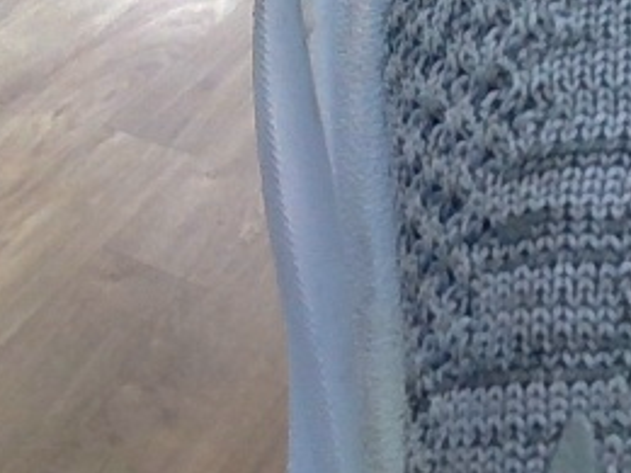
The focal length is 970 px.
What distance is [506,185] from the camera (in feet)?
0.263

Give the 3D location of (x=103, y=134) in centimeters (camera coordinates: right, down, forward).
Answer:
(-19.4, -9.2, 90.2)

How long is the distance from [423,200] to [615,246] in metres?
0.020

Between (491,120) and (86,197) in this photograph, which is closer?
(491,120)

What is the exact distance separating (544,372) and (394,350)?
16mm

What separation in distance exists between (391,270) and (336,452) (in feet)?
0.058

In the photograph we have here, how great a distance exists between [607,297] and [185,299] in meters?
0.694

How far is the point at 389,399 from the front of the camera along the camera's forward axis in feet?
0.276

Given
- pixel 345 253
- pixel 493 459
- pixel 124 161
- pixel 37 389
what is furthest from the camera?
pixel 124 161

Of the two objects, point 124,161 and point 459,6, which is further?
point 124,161

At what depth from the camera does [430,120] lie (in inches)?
3.50

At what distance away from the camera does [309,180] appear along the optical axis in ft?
0.348

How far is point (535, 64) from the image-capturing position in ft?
0.270

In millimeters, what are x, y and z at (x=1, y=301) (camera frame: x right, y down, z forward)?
(-250, 53, 773)

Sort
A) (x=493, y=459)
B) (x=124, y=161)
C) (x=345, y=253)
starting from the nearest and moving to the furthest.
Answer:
(x=493, y=459)
(x=345, y=253)
(x=124, y=161)

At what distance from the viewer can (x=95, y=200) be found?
0.844 meters

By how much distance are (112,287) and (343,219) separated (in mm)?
695

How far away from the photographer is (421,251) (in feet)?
0.279

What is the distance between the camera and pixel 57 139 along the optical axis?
0.906 meters

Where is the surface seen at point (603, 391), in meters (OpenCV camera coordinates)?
(0.021, 0.011, 0.069)

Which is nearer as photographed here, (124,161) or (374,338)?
(374,338)

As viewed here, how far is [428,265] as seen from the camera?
0.084m
